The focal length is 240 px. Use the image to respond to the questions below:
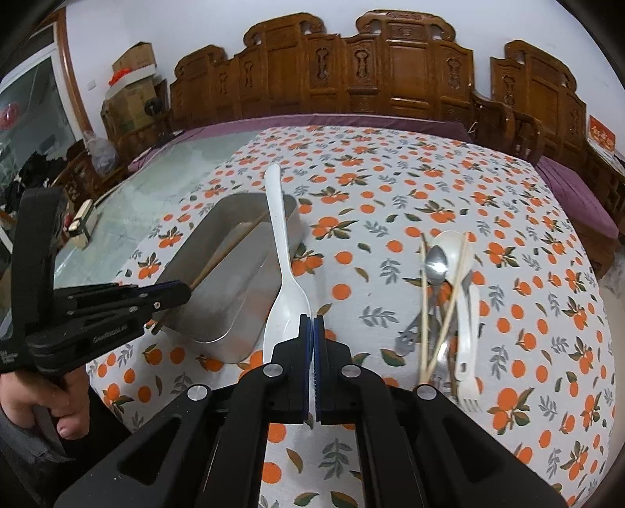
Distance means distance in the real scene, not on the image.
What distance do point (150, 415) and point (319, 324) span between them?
0.232 m

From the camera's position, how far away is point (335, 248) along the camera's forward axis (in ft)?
0.988

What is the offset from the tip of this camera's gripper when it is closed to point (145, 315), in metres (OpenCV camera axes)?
(-0.113, -0.002, 0.003)

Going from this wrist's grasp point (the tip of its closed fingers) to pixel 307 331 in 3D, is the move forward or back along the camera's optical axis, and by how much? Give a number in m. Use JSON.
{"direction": "back", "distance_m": 0.022}

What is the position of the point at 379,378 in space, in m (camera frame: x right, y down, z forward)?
(0.024, 0.040, 0.074)

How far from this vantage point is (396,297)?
0.244 meters

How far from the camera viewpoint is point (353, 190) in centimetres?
38.4

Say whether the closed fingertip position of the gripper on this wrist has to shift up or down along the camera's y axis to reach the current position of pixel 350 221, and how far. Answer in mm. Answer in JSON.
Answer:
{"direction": "up", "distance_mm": 95}

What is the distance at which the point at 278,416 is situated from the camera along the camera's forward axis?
0.215 ft

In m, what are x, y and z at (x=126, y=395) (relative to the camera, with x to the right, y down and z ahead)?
(-0.220, 0.157, 0.191)

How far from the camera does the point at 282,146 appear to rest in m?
0.556

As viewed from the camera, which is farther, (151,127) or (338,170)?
(151,127)

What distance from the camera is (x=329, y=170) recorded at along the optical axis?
0.438m

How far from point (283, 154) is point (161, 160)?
1.872ft

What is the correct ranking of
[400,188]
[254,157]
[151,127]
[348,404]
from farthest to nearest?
1. [151,127]
2. [254,157]
3. [400,188]
4. [348,404]

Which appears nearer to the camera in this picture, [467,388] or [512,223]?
[467,388]

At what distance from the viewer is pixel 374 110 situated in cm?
104.3

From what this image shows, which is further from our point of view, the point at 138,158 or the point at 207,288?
the point at 138,158

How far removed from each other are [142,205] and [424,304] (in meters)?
0.646

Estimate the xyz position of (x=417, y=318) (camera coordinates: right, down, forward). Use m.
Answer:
(0.108, 0.056, 0.224)

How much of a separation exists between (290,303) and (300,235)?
0.167 metres

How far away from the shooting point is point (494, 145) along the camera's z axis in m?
0.575

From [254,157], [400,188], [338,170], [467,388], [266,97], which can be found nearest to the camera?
[467,388]

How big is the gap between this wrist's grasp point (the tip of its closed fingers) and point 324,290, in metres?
0.134

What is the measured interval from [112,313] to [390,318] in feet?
0.780

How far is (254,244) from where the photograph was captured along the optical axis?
322 millimetres

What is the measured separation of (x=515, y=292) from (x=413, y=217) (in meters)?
0.180
